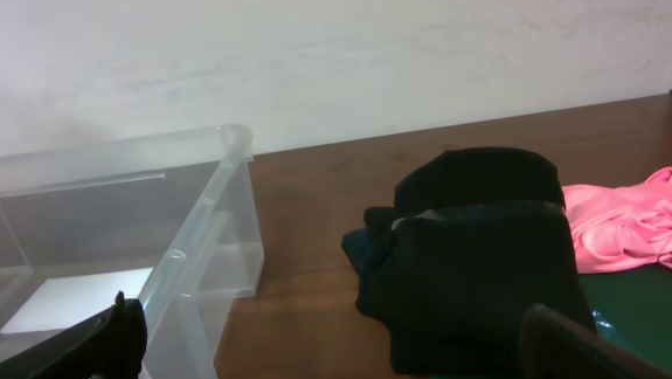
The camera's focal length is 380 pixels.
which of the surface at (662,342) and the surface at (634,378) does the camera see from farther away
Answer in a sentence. I think the surface at (662,342).
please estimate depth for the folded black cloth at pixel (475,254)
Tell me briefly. About 22.1 centimeters from the camera.
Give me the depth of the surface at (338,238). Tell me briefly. Around 40.4 centimeters.
